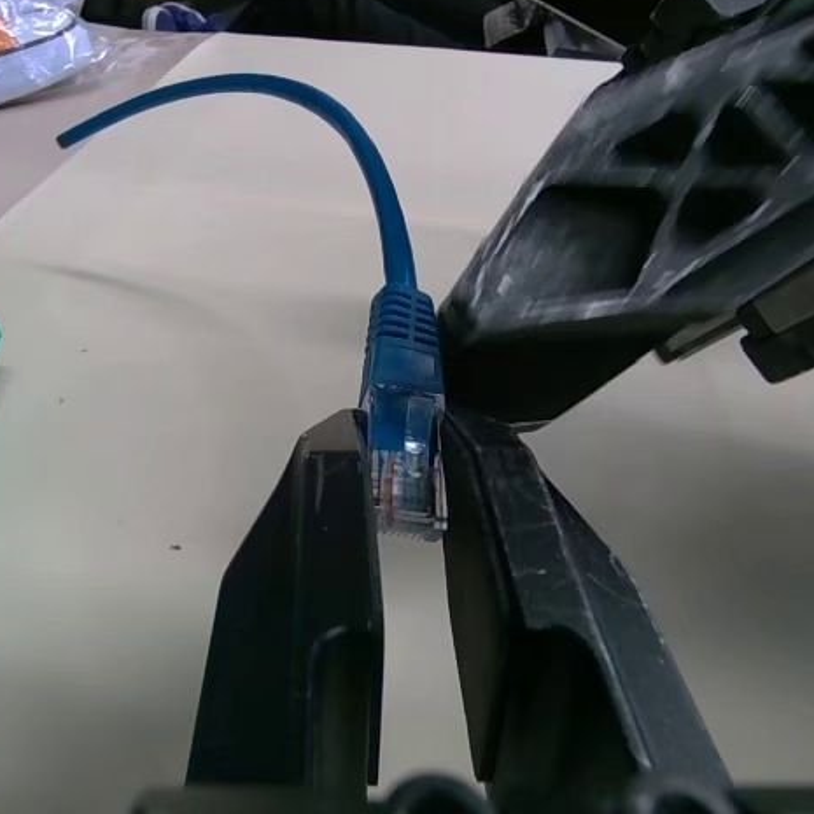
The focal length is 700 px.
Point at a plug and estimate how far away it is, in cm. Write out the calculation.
Location: (401, 380)
Edge pixels: (366, 413), (442, 411)
Size in the image = sqrt((442 - 366)^2 + (413 - 411)^2) = 76 px
Physical size ≈ 1.0 cm
Distance = focal length * physical size / size in the image = 700 * 1.0 / 76 = 9.2 cm
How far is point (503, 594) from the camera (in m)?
0.06
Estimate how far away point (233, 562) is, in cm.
6.9
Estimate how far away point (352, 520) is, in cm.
6.9
